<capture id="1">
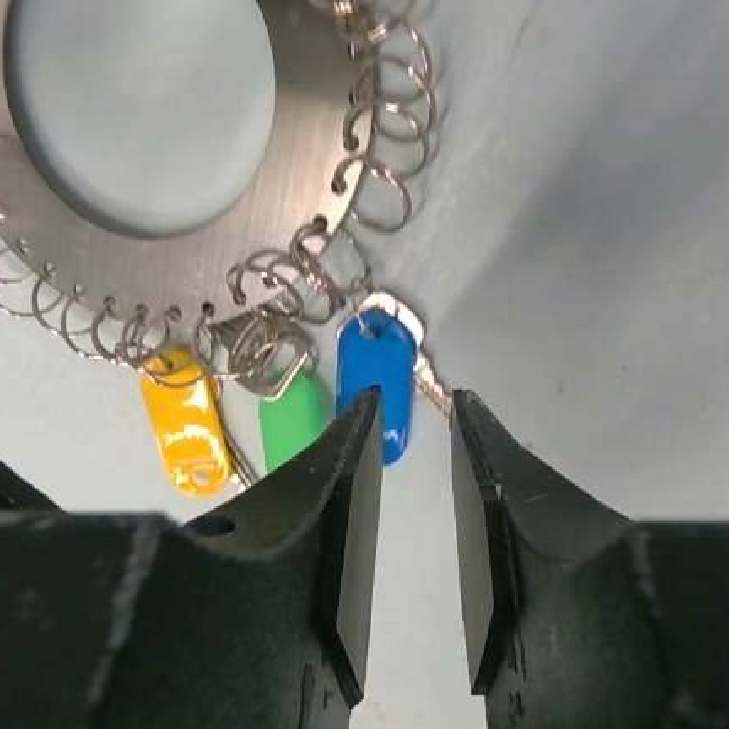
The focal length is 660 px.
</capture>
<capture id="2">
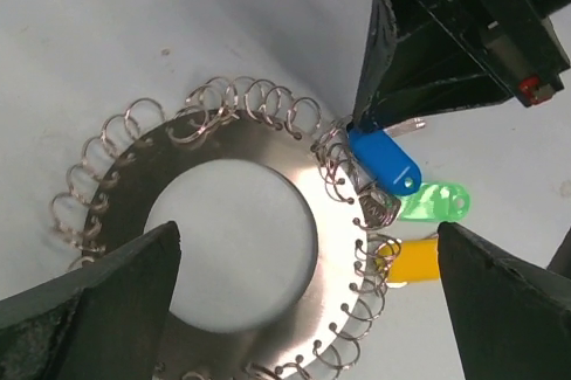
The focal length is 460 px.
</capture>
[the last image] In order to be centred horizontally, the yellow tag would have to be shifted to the left.
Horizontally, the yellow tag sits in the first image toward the left.
